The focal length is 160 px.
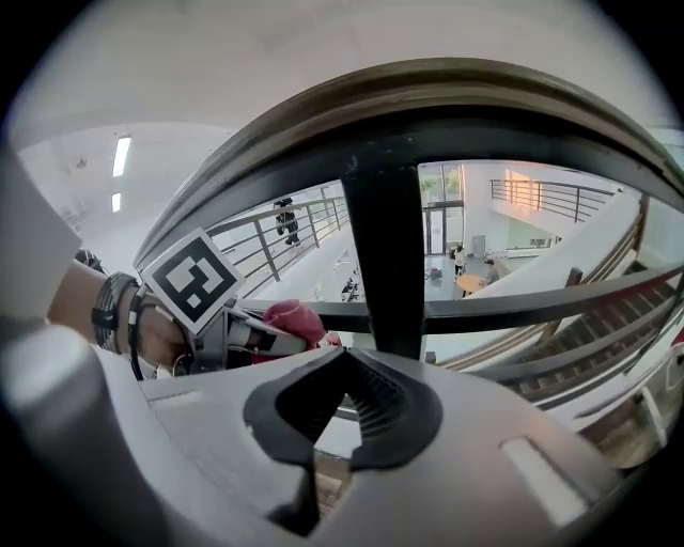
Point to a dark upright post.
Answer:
(386,256)

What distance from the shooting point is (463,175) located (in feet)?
18.15

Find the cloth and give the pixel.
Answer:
(291,319)

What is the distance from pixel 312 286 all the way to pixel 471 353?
264.7 centimetres

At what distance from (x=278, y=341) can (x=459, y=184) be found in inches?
341.15

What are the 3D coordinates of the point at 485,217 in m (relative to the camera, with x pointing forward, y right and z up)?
(5.901, 6.427, 2.461)

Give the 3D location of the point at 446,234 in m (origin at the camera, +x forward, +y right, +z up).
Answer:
(7.106, 4.882, 1.772)

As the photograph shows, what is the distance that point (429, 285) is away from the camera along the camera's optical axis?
570.2cm

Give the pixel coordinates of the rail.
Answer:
(428, 100)

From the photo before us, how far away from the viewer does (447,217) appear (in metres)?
6.75

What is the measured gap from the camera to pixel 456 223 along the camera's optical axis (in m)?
6.74

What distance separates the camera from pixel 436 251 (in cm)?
763.9

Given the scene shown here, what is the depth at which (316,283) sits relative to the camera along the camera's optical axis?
2.54m

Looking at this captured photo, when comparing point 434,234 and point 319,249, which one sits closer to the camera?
point 319,249

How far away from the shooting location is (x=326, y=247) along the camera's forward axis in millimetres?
3041

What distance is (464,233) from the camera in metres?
6.59

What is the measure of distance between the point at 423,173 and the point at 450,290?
514.6cm

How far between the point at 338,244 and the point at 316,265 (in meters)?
1.04
